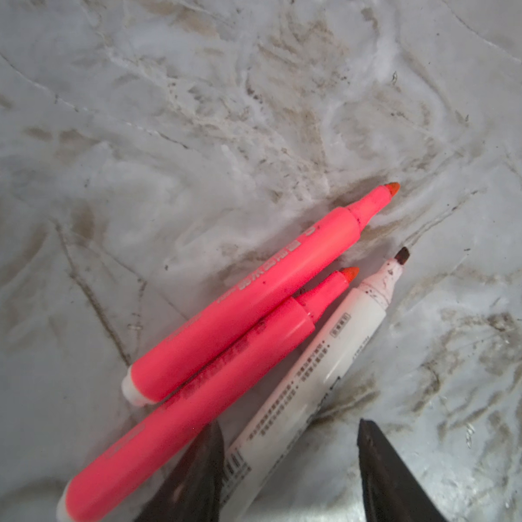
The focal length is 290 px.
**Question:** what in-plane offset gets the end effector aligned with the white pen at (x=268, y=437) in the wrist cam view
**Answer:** Translate 0.9 centimetres to the left and 0.1 centimetres down.

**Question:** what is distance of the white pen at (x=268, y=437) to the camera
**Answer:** It's roughly 9.6 centimetres from the lens.

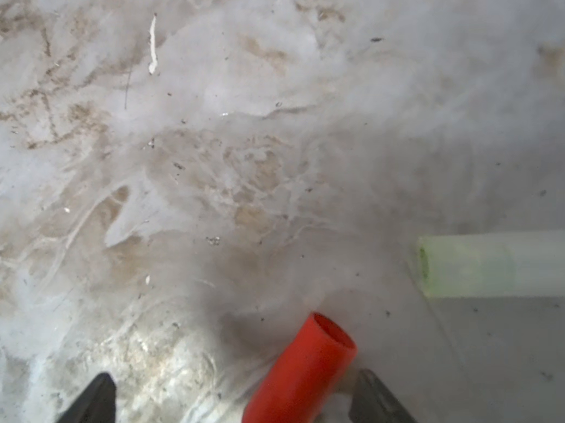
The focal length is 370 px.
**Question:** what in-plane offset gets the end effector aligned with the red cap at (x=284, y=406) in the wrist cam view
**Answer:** Translate 1.3 centimetres to the right and 0.9 centimetres down.

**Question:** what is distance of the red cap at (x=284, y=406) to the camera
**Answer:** It's roughly 10.1 centimetres from the lens.

